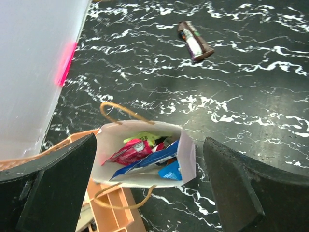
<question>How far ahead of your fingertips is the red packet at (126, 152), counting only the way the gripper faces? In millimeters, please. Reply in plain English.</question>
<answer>The approach depth from the fingertips to the red packet at (126, 152) is about 88mm.</answer>
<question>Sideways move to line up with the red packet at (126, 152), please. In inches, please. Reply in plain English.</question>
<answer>The side offset from the fingertips to the red packet at (126, 152) works out to 1.7in to the left.</answer>
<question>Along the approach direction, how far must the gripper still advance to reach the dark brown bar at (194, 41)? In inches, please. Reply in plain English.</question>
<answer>Only counting the approach direction, the dark brown bar at (194, 41) is forward of the fingertip plane by 15.2in.</answer>
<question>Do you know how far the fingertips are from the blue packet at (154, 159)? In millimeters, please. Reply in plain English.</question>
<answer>The blue packet at (154, 159) sits 169mm from the gripper's fingertips.</answer>
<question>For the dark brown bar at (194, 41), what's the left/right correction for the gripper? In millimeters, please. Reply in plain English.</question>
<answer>Measured left/right from the fingertips, the dark brown bar at (194, 41) sits 111mm to the right.</answer>
